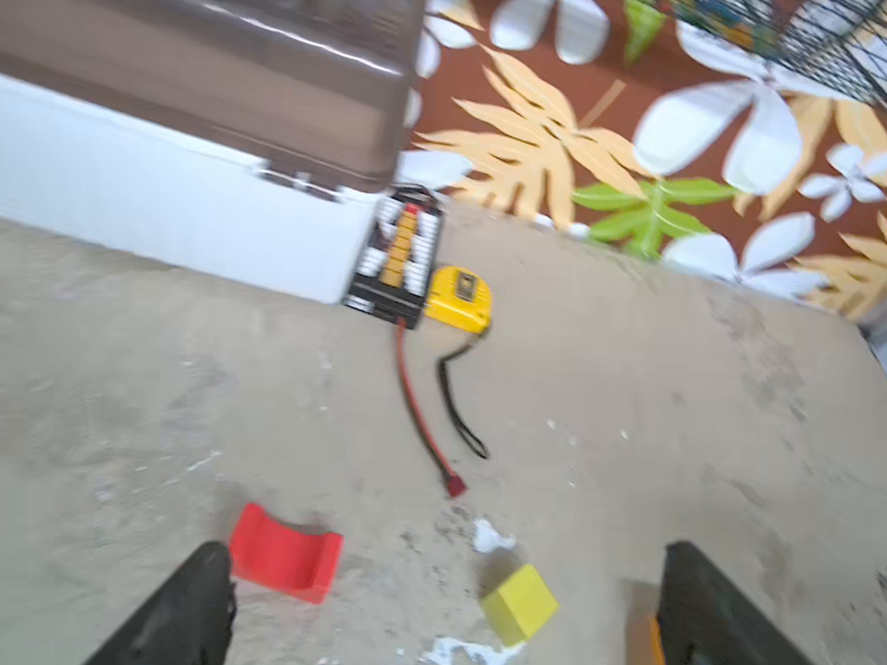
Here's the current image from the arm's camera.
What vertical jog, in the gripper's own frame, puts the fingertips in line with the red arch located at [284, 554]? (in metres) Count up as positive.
-0.201

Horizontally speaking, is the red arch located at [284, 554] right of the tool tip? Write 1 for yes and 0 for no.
0

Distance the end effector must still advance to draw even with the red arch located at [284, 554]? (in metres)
0.159

